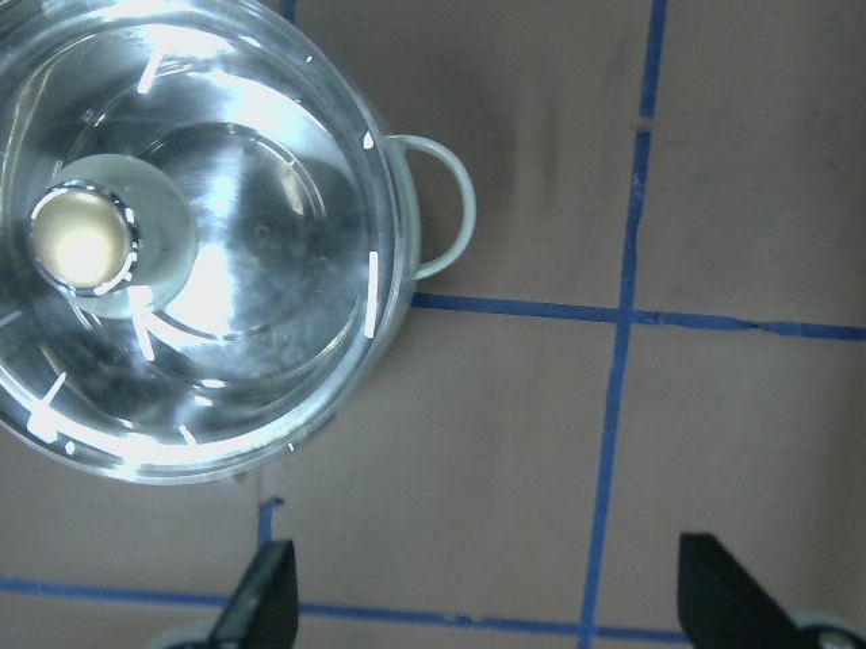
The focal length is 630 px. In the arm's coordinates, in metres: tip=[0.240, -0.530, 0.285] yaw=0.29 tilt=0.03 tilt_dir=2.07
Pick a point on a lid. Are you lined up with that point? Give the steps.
Lid: pixel (196, 91)
Where the gripper would land: (456, 372)
Gap right in the image ≈ -0.137 m
Gap up in the image ≈ 0.170 m
Image right, in the arm's axes = (cos(yaw), sin(yaw)) = (cos(0.29), sin(0.29)) = (0.958, 0.286)
Image up, in the arm's axes = (-sin(yaw), cos(yaw)) = (-0.286, 0.958)
Move = gap right × image right + gap up × image up = -0.137 × (0.958, 0.286) + 0.170 × (-0.286, 0.958) = (-0.180, 0.124) m
Target = tip + move = (0.240, -0.530) + (-0.180, 0.124) = (0.060, -0.406) m
Distance to move = √((-0.180)² + 0.124²) = 0.219 m
Lined up (within 0.02 m)? 0.219 ≥ 0.02, so no
